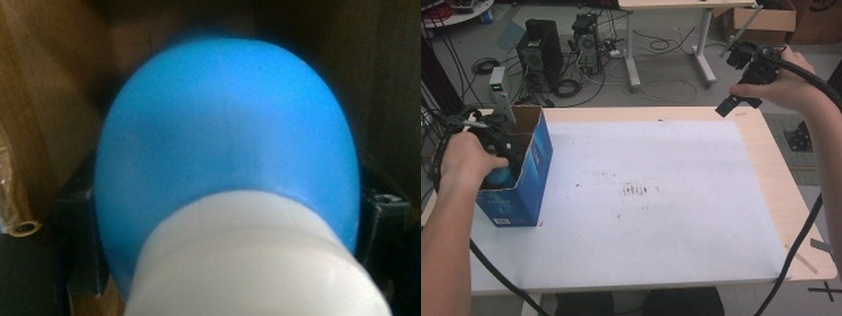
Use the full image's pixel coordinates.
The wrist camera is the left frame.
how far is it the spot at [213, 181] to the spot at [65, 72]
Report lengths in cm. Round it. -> Somewhere around 7 cm.
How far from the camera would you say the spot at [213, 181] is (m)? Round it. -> 0.07 m or so.
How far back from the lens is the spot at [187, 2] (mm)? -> Roughly 196 mm from the viewpoint.
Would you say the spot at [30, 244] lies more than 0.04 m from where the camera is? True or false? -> True
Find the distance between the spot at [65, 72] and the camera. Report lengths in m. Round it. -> 0.11 m from the camera.
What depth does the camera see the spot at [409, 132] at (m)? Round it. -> Close to 0.09 m.
